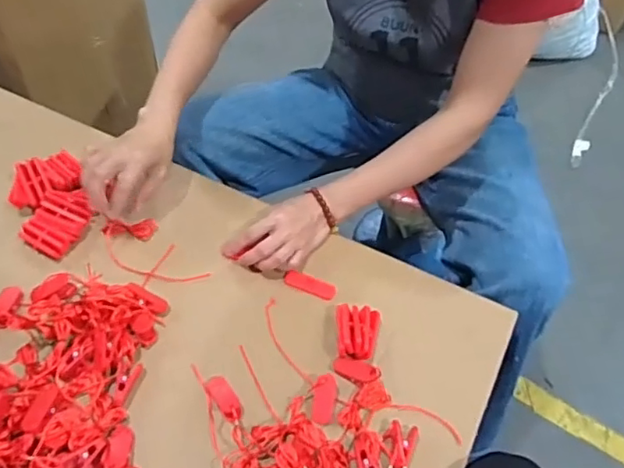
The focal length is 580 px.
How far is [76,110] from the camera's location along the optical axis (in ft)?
3.516

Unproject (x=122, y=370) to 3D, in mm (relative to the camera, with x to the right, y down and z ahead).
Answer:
(-201, 145, 604)

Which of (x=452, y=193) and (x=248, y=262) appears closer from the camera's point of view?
(x=248, y=262)

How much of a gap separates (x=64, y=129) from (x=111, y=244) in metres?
0.215

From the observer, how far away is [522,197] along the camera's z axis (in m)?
0.756

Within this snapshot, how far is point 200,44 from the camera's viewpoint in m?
0.763

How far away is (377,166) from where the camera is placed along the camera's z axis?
27.96 inches

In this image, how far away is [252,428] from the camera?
1.888 feet

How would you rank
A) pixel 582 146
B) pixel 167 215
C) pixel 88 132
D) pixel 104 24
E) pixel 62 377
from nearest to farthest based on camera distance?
pixel 62 377 → pixel 167 215 → pixel 88 132 → pixel 104 24 → pixel 582 146

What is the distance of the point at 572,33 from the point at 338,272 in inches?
47.98

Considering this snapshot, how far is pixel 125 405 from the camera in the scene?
1.916 feet

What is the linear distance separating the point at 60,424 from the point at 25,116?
0.468m

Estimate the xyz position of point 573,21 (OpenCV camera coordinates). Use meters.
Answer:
(0.677, -0.551, 1.541)

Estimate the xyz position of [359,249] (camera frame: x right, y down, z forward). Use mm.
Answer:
(59, 19, 717)

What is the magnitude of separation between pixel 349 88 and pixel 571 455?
69.9cm

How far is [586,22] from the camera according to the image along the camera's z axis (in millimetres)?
1563

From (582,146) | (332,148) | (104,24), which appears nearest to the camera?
(332,148)

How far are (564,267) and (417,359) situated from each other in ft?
0.754

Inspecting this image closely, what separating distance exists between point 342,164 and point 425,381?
0.427m

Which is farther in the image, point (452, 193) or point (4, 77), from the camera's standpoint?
point (4, 77)

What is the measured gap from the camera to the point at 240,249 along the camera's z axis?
0.700 m

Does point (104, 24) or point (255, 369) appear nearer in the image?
point (255, 369)

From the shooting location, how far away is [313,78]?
0.906 meters
